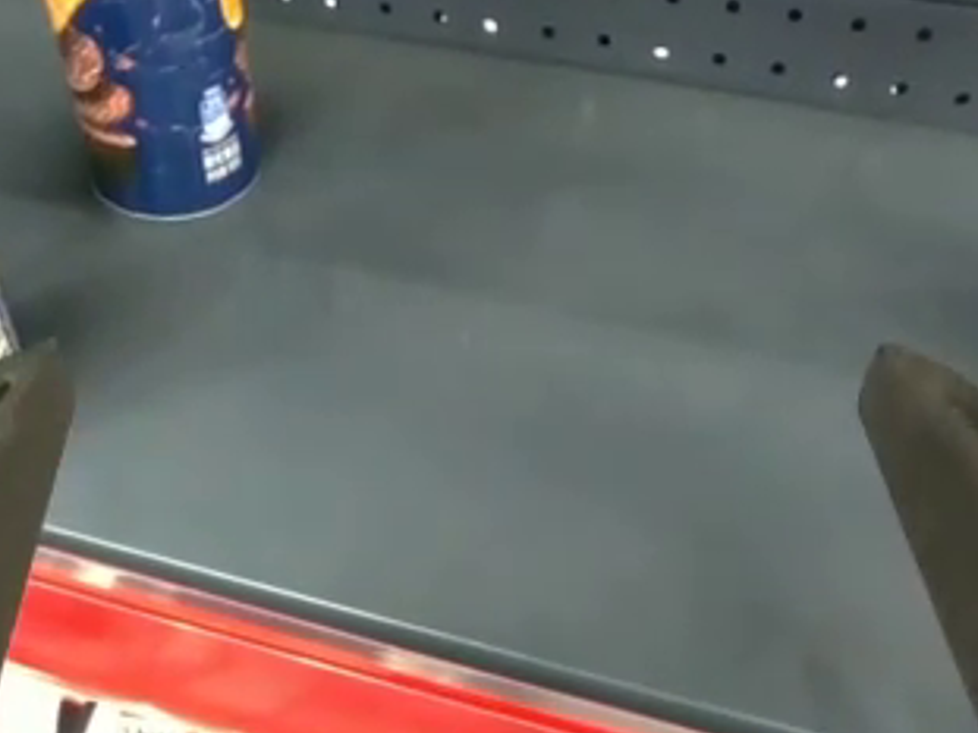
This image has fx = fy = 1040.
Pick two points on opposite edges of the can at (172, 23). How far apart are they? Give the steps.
Physical size ≈ 6.3 cm
Opposite edges: (56, 37), (243, 16)
Size in pixels = √((243 − 56)² + (37 − 16)²) = 188 px
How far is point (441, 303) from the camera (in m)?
0.366
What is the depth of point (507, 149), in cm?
42.4
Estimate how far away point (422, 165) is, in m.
0.415
